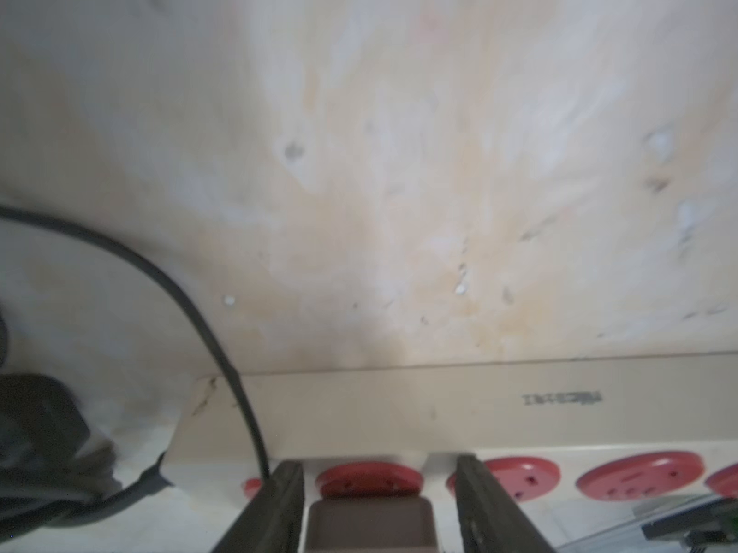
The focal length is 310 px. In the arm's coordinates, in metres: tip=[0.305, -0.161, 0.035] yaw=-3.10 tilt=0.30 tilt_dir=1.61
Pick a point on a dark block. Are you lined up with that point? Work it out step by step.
Dark block: pixel (368, 523)
Where the gripper would land: (372, 469)
Gap right in the picture ≈ -0.001 m
Gap up in the picture ≈ -0.010 m
Picture right, in the arm's axes = (cos(yaw), sin(yaw)) = (cos(-3.10), sin(-3.10)) = (-0.999, -0.042)
Picture up, in the arm's axes = (-sin(yaw), cos(yaw)) = (0.042, -0.999)
Move = gap right · picture right + gap up · picture up = -0.001 · (-0.999, -0.042) + (-0.010) · (0.042, -0.999) = (0.001, 0.010) m
New position = tip + move = (0.305, -0.161) + (0.001, 0.010) = (0.306, -0.151) m
Distance to move = √(0.001² + 0.010²) = 0.010 m
Lined up (within 0.02 m)? 0.010 < 0.02, so yes
